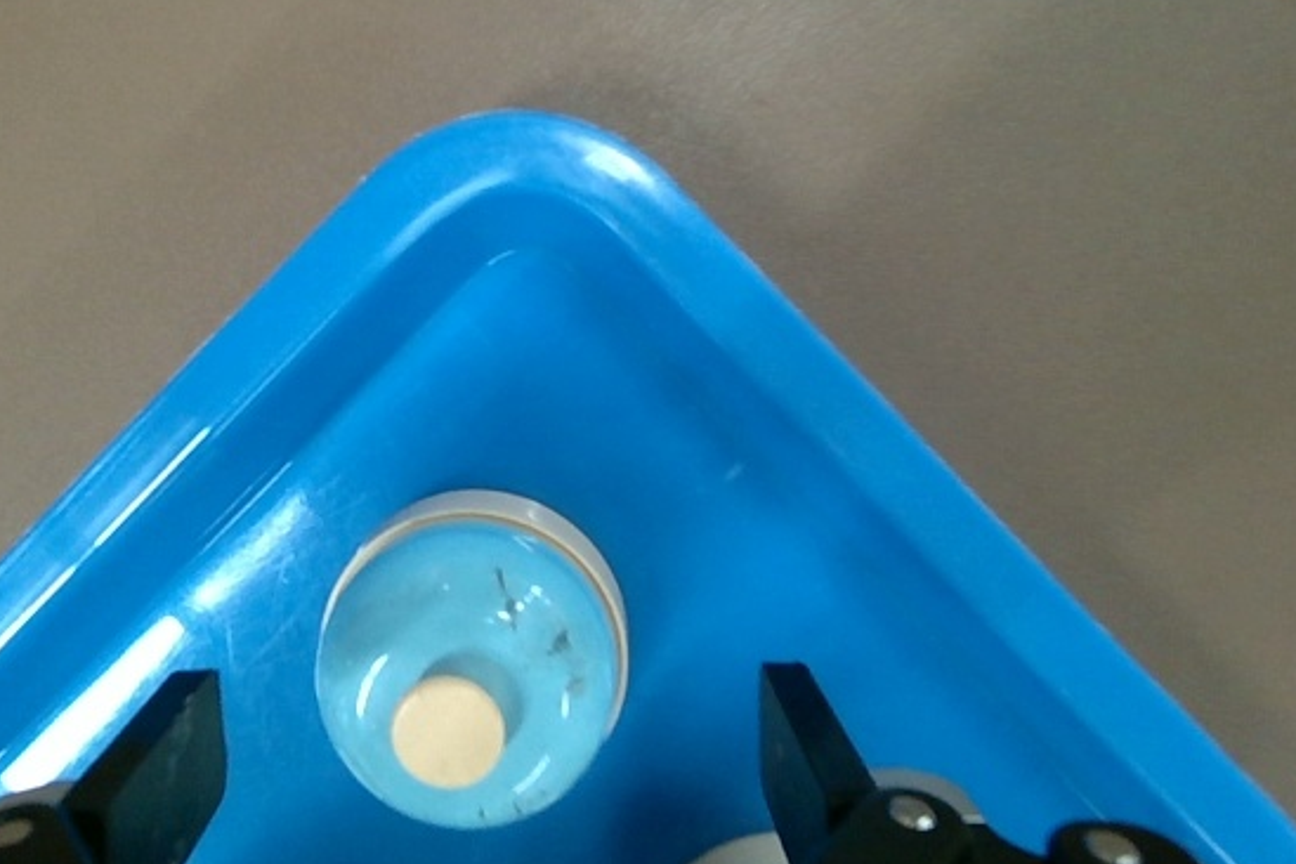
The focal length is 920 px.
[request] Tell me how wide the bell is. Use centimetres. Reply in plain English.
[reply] About 5.7 cm across.
